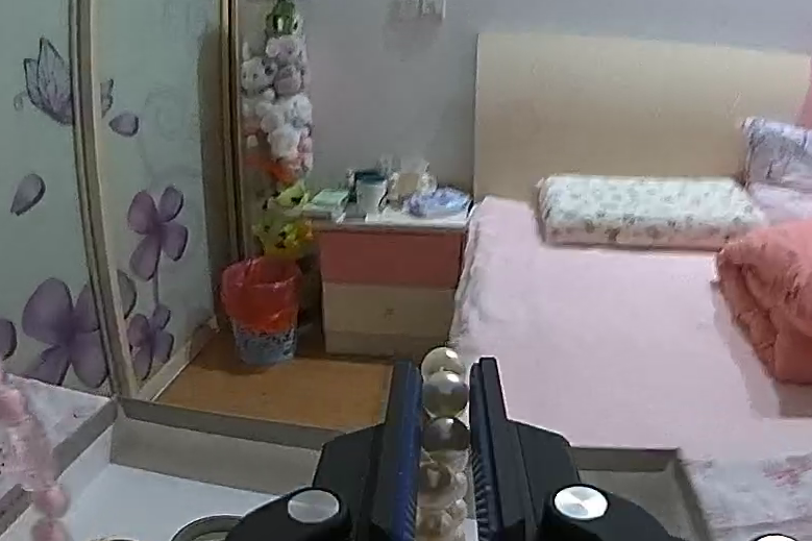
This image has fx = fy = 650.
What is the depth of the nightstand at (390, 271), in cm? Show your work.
Actual span ≈ 46.4 cm
Endpoints: (389, 356), (391, 211)
Apparent span = √((391 - 389)² + (356 - 211)²) = 145 px
Distance = focal length × actual span / apparent span = 650 × 46.4 / 145 = 208.0 cm
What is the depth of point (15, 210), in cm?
116.3
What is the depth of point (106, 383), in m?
1.51
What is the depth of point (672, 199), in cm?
182.7
